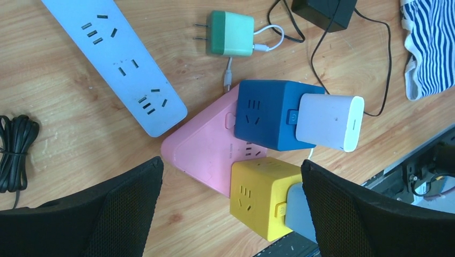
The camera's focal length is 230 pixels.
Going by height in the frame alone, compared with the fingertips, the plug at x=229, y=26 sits higher.
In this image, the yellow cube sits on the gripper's right.
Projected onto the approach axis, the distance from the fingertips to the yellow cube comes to 2.0 cm.
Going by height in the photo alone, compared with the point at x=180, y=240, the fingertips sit higher.
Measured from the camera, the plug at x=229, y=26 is 22.7 cm away.
